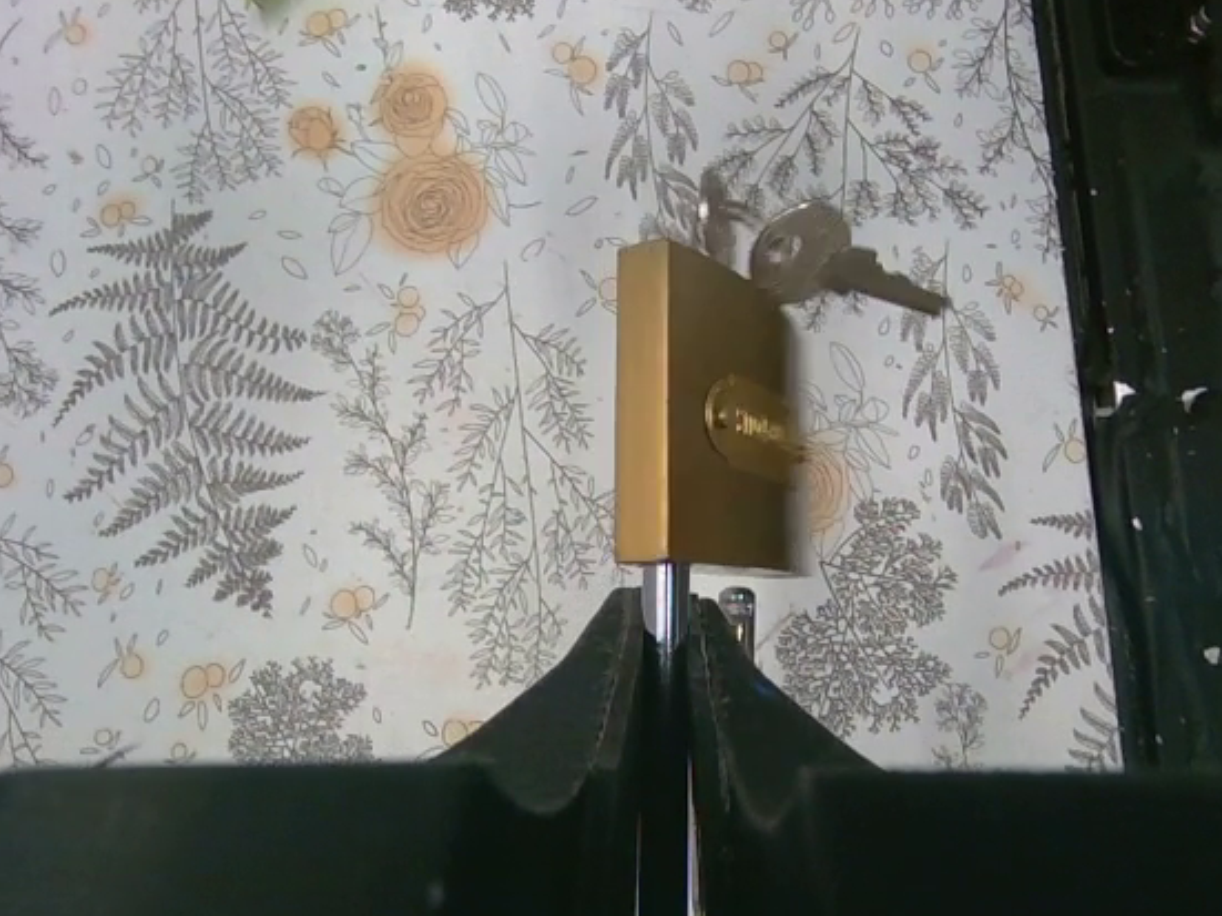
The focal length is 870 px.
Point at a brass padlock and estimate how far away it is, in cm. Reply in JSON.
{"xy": [704, 451], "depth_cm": 12.0}
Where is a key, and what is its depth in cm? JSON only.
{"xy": [803, 251], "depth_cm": 32.2}
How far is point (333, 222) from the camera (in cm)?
32.8
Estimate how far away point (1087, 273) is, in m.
0.321
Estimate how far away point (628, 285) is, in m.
0.121
